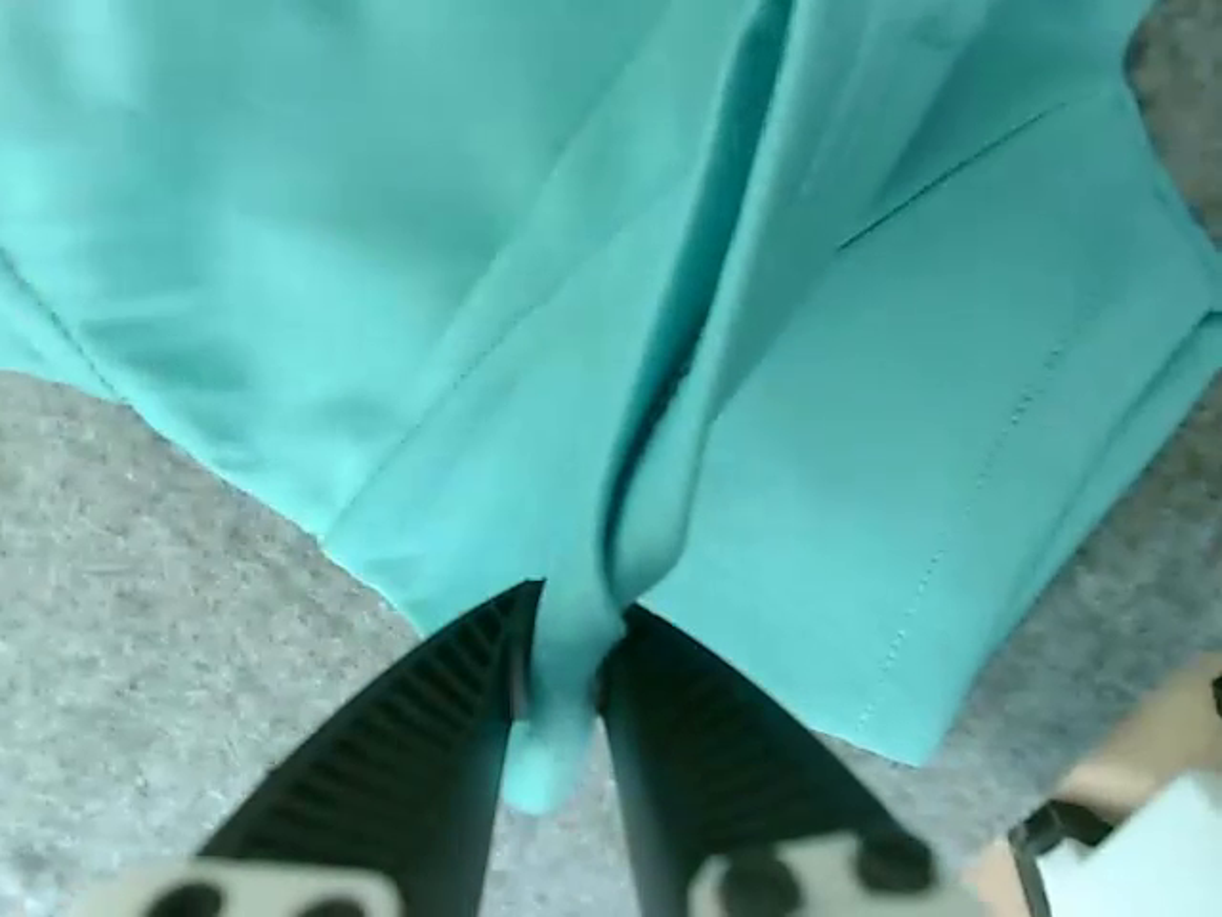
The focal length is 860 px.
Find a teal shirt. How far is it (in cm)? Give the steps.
Position in the image: (802, 287)
Opposite edges: (132, 407), (1188, 407)
Apparent span = 1188 − 132 = 1056 px
Real span ≈ 20.1 cm
Depth = focal length × real span ÷ apparent span = 860 × 20.1 ÷ 1056 = 16.4 cm
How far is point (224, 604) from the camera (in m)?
0.202
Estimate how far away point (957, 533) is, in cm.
17.3
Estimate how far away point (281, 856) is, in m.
0.079
